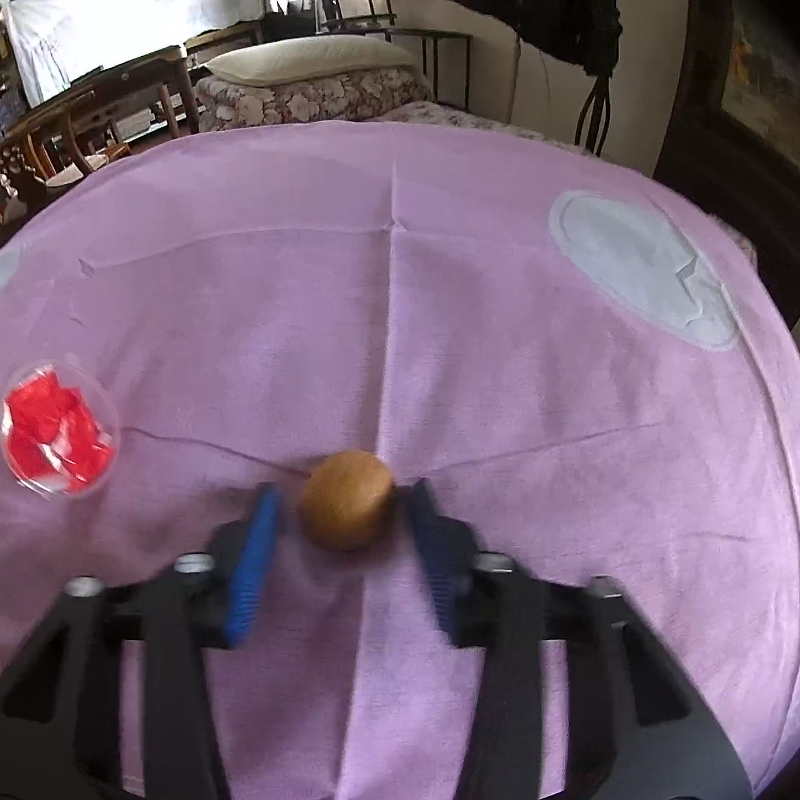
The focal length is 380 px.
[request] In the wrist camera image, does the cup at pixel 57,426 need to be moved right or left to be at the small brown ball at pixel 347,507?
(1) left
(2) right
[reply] (2) right
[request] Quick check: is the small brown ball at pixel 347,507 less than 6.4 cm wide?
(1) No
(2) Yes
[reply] (2) Yes
